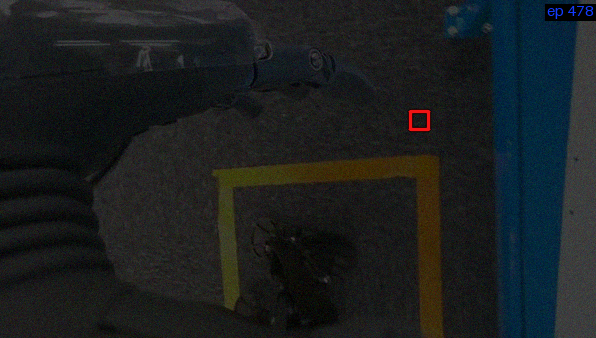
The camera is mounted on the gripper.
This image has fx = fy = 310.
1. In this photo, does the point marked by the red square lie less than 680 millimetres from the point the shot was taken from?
yes
